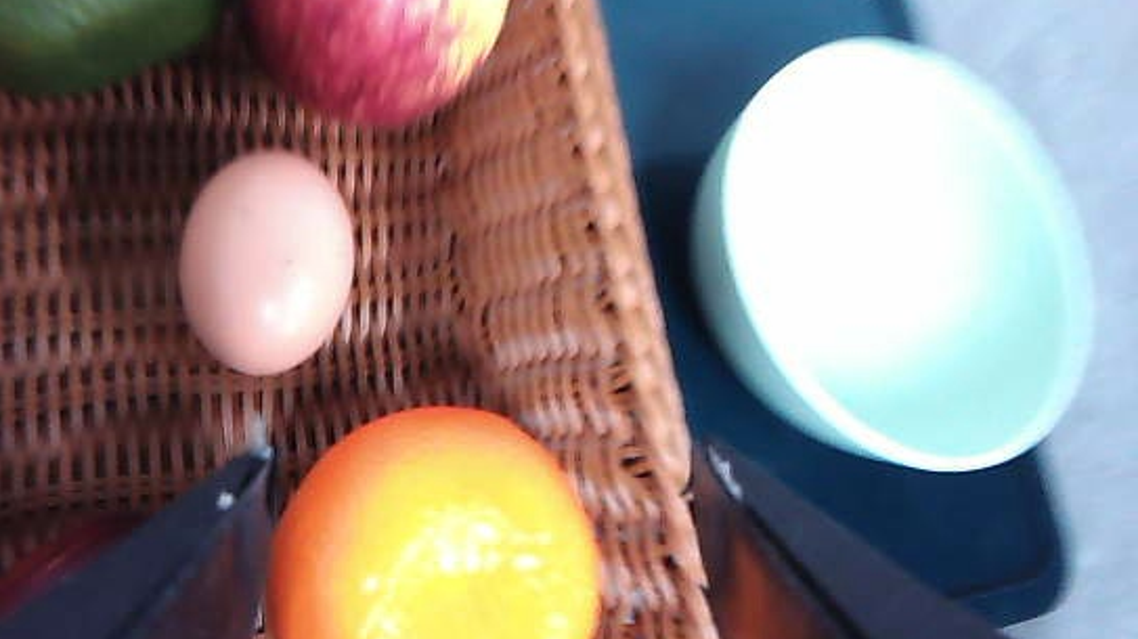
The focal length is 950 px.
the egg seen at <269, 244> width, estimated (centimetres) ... 4.3
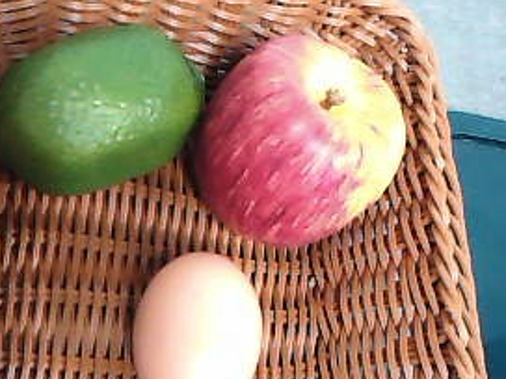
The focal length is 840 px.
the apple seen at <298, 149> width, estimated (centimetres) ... 6.8
